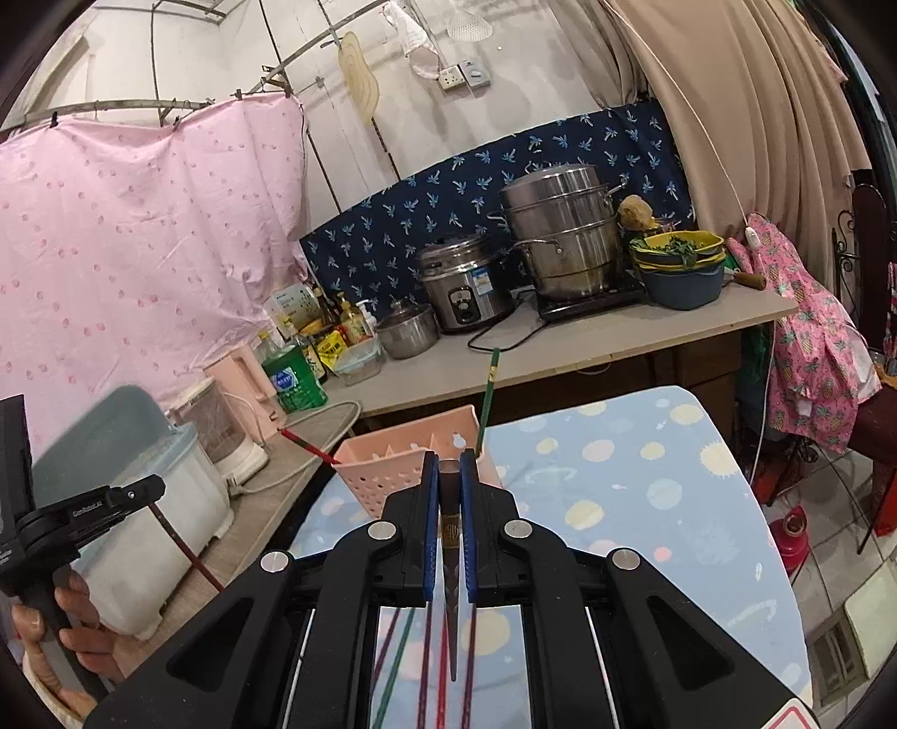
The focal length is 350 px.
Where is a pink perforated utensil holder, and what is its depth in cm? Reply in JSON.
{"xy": [381, 461], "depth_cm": 38.0}
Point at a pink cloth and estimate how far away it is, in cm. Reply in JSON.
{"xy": [182, 282], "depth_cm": 71.7}
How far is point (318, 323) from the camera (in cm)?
120.0
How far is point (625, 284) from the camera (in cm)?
77.8
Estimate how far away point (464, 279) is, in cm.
91.7
